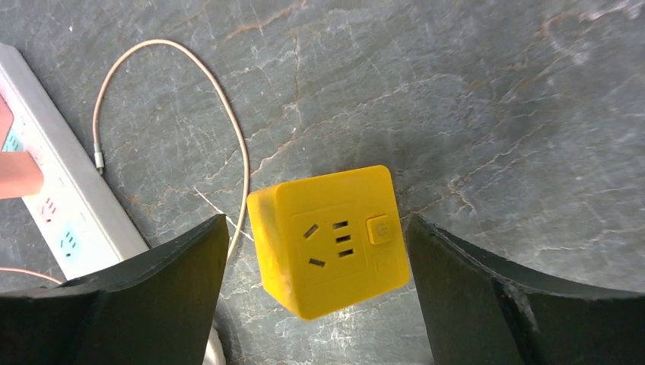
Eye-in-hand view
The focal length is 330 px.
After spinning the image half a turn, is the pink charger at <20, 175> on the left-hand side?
no

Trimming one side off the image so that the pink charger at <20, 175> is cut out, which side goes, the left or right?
left

